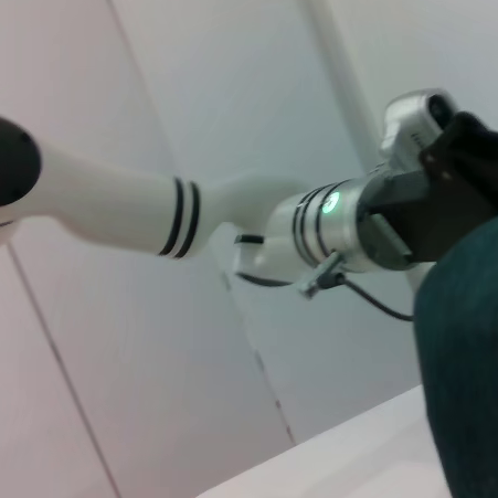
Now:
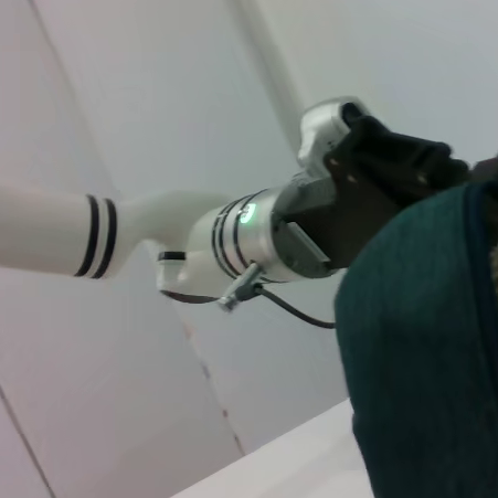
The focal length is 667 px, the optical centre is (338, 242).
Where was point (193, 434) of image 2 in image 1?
[245, 422]
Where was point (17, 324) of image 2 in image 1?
[82, 306]
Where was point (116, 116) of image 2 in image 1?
[183, 108]
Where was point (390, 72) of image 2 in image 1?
[458, 68]
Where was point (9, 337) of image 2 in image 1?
[74, 318]
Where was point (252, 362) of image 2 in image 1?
[305, 355]
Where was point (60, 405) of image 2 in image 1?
[119, 387]
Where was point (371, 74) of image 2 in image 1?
[438, 70]
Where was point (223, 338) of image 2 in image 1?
[278, 329]
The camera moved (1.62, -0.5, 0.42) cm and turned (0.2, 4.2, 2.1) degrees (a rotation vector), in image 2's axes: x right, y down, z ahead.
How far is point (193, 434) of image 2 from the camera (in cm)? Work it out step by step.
In image 1: (245, 422)
Lens distortion: small
Without the rotation = (245, 422) rotated by (-0.2, -4.2, -2.1) degrees = (201, 431)
Shift in x = 201 - 193 = 8 px, too small to triangulate
Estimated depth ≈ 148.6 cm
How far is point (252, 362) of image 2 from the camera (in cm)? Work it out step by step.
In image 1: (305, 355)
Lens distortion: small
Without the rotation = (305, 355) rotated by (-0.2, -4.2, -2.1) degrees = (260, 360)
Shift in x = 260 - 252 = 8 px, too small to triangulate
Estimated depth ≈ 149.4 cm
